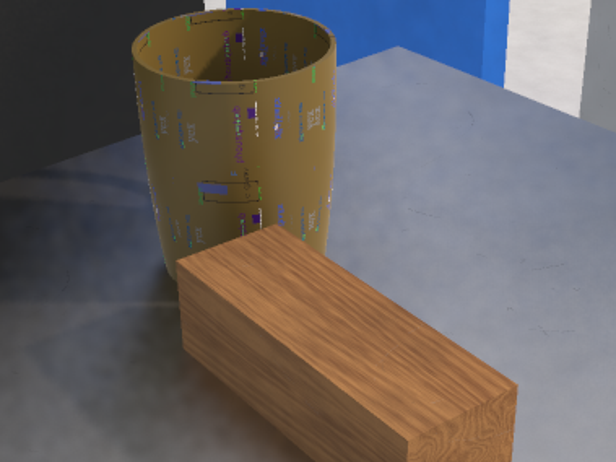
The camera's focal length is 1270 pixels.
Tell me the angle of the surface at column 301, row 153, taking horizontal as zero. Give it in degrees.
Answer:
88°
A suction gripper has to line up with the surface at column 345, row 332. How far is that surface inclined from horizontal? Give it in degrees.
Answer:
0°
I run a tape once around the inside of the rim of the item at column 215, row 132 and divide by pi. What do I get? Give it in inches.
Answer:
3.3 inches
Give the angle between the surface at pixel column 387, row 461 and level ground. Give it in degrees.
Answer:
90°
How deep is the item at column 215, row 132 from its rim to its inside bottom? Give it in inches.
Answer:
4.2 inches
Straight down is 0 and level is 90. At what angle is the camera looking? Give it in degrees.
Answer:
60°
